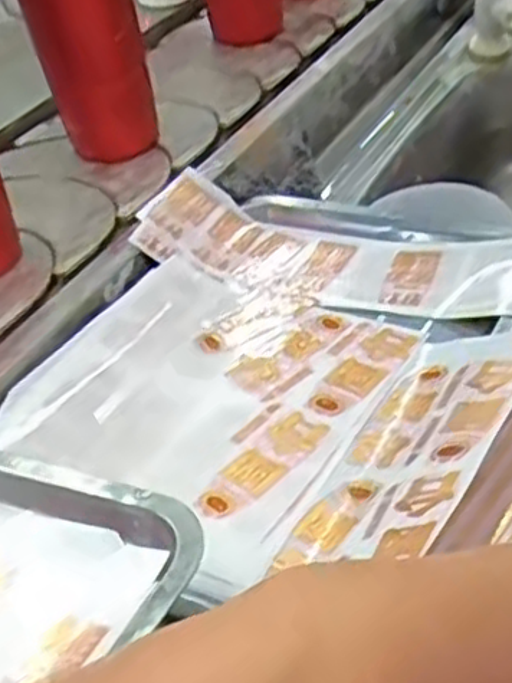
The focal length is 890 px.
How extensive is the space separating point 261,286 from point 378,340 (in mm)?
107

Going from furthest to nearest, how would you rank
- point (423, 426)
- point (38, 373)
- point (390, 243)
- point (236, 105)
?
point (236, 105), point (390, 243), point (38, 373), point (423, 426)

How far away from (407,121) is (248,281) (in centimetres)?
28.2

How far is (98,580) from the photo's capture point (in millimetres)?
391

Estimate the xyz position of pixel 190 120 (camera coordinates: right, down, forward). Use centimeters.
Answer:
(-5.4, -18.7, 79.9)

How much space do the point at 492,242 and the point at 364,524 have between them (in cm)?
24.8

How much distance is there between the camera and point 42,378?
0.562m

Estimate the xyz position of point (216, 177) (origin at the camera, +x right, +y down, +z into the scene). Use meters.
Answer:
(-0.028, -0.122, 0.703)

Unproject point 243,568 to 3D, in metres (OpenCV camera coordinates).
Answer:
(-0.006, 0.114, 0.439)

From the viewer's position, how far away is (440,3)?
3.315 ft

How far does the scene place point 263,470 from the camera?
0.489 m

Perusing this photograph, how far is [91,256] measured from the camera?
0.652 meters

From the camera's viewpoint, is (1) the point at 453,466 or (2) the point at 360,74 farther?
(2) the point at 360,74

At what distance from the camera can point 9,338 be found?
23.27 inches

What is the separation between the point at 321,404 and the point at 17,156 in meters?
0.408

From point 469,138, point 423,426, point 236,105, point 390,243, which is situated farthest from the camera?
point 469,138

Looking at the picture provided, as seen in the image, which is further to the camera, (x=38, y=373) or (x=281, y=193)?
(x=281, y=193)

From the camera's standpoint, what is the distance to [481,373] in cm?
49.3

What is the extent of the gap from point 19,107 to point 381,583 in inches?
28.54

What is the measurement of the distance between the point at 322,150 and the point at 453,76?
14.5cm

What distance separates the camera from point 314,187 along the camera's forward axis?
0.704m

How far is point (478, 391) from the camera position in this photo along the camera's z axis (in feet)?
1.572

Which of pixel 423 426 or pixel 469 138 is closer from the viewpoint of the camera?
pixel 423 426
